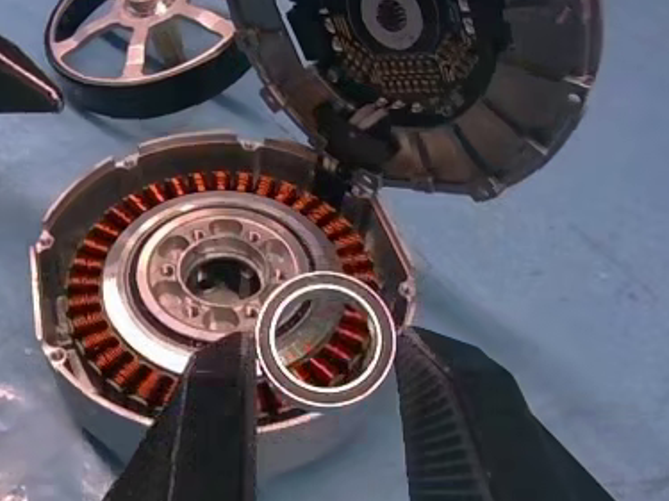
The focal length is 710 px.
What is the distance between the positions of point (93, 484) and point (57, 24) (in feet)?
0.583

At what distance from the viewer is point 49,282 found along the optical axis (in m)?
0.166

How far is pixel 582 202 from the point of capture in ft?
0.842

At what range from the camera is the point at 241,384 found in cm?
8.2

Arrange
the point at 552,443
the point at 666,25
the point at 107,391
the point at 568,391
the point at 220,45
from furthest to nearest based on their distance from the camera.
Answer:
the point at 666,25 → the point at 220,45 → the point at 568,391 → the point at 107,391 → the point at 552,443

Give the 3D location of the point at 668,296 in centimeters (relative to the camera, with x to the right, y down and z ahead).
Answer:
(10.4, 1.5, 23.4)

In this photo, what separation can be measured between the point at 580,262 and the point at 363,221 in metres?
0.082

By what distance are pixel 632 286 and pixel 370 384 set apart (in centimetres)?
13.0

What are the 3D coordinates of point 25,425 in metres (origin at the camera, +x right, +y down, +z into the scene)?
(-0.081, 0.046, 0.174)

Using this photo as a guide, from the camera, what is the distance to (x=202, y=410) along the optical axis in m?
0.076

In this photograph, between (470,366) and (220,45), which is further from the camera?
(220,45)

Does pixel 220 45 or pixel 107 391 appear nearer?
pixel 107 391

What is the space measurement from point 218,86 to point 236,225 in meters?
0.071

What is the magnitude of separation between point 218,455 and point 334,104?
13.1 cm

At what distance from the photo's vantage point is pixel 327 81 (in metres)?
0.184

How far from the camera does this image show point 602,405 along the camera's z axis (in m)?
0.205

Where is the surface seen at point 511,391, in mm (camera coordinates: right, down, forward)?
(20, 16, 83)

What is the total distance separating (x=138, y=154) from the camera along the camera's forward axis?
7.63 inches

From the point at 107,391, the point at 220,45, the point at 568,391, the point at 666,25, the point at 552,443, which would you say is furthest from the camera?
the point at 666,25

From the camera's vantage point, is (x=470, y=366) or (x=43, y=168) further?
(x=43, y=168)

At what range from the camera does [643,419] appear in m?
0.204

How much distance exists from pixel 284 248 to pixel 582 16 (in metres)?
0.088

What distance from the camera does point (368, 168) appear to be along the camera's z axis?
192 mm
